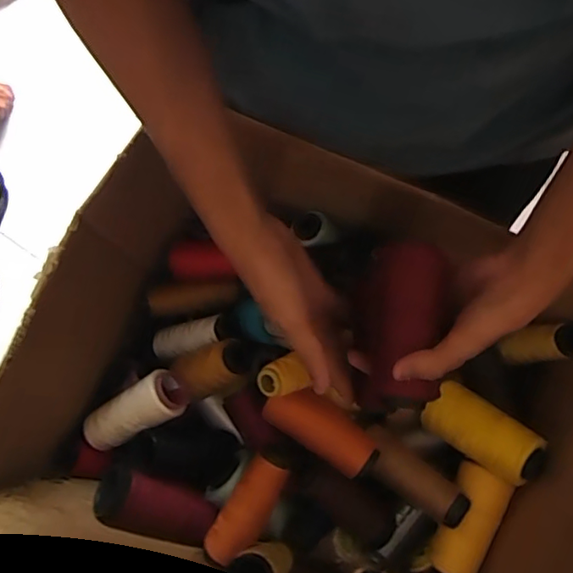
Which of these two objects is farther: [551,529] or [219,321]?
[219,321]

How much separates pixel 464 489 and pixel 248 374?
226 mm

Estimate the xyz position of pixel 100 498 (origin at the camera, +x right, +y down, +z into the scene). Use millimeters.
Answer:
(-166, 190, 495)

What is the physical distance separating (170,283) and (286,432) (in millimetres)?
196

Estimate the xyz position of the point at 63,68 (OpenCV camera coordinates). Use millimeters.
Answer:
(-574, -563, 1428)

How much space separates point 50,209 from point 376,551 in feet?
3.744

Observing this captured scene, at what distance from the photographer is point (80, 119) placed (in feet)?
4.785

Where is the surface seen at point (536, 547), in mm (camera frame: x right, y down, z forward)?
(203, 212, 448)

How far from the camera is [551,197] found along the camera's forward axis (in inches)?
14.30

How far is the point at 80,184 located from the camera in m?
1.427

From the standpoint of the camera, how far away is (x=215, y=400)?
23.83 inches

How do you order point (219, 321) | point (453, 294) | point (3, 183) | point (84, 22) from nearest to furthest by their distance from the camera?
point (84, 22) → point (453, 294) → point (219, 321) → point (3, 183)

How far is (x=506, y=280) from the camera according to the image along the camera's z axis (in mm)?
375

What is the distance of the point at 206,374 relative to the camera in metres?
0.536

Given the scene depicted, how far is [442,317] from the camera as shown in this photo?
392 millimetres

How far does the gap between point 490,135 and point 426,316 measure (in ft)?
0.454

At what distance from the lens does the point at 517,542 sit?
47.9 centimetres

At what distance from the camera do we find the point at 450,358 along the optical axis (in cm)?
36.0

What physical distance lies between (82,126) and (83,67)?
15.6cm

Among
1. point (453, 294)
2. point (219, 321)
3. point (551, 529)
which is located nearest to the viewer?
point (453, 294)

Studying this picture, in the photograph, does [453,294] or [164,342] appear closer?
[453,294]

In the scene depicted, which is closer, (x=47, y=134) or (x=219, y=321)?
(x=219, y=321)
